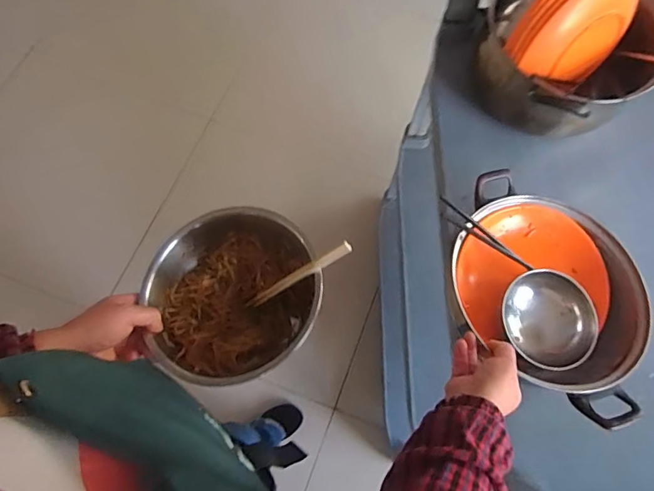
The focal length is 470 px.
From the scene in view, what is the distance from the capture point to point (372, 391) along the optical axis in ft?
4.868

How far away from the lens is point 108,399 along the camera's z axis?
31.5 centimetres

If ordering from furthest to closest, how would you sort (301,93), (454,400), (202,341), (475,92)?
1. (301,93)
2. (475,92)
3. (202,341)
4. (454,400)

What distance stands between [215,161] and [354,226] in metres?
0.786

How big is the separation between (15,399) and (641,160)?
0.912 m

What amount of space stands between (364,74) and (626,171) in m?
1.394

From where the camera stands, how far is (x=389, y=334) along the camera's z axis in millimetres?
1536

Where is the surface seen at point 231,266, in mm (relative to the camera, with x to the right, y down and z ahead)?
(-128, 28, 633)

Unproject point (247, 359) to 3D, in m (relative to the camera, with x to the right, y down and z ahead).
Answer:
(-0.097, 0.141, 0.581)

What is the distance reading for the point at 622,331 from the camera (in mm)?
614

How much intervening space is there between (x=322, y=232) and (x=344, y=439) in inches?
28.12

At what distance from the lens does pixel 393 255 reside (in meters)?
1.573

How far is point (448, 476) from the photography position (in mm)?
405

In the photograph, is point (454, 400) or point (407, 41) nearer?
point (454, 400)

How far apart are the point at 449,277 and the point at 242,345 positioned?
0.297 meters

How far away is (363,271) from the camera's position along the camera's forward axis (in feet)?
5.471

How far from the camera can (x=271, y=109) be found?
6.983 ft

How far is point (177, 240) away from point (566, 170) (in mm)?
671

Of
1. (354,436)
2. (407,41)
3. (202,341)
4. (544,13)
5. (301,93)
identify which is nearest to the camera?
(202,341)

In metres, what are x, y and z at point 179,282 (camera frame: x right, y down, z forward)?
(-0.201, 0.051, 0.645)

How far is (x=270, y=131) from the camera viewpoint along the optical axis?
210.3 centimetres

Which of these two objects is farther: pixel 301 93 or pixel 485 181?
pixel 301 93

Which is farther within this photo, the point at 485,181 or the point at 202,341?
the point at 485,181
